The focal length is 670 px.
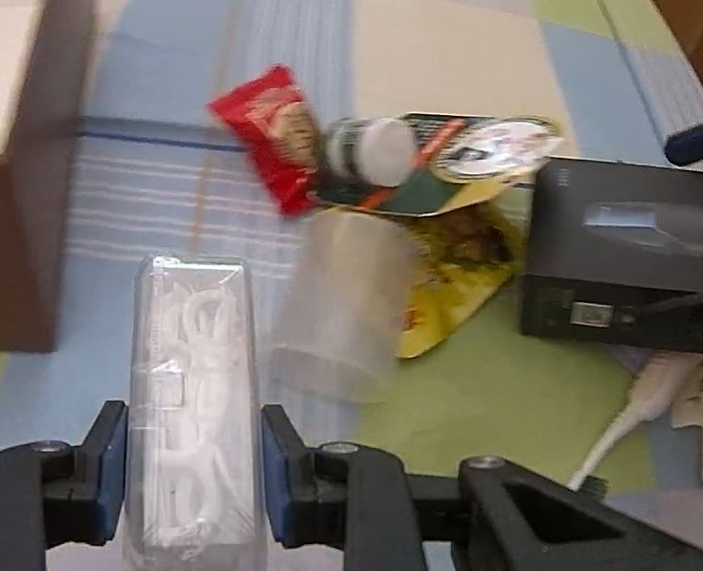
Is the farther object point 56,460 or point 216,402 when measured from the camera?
point 216,402

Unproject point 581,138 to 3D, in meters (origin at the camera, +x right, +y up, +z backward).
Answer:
(0.149, 0.089, -0.400)

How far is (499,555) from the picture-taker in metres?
0.077

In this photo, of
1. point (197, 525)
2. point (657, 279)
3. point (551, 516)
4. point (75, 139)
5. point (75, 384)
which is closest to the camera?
point (551, 516)

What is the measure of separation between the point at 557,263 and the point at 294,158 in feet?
0.427

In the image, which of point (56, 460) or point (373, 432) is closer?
point (56, 460)

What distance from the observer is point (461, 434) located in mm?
275

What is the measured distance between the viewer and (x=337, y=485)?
0.102 meters

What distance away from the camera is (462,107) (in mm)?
388

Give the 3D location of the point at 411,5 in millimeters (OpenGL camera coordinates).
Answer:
(48, 191, -437)

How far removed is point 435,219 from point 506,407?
0.305 ft

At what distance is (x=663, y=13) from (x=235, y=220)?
753mm

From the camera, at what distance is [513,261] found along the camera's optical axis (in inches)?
12.80

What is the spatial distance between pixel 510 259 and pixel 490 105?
0.119 metres

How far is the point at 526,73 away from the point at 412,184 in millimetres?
178

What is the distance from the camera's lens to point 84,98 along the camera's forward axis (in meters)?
0.325

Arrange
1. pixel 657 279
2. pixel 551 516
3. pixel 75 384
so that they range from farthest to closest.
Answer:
pixel 657 279, pixel 75 384, pixel 551 516

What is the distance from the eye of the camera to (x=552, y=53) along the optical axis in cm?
44.5

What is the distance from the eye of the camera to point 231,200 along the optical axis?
0.314m

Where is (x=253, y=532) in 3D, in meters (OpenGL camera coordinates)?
(-0.016, -0.046, -0.117)

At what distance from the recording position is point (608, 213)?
0.290 meters

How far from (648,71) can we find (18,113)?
0.462m

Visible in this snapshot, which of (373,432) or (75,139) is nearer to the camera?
(373,432)
